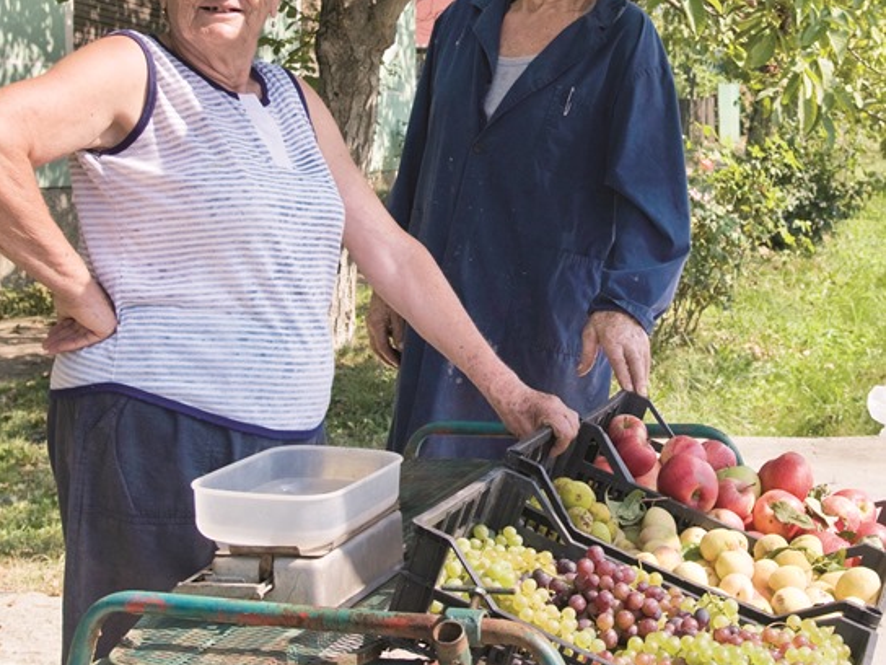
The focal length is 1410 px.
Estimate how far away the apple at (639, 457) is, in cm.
255.5
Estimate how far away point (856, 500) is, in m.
2.521
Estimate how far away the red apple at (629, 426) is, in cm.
264.3
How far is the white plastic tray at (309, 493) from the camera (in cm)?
181.8
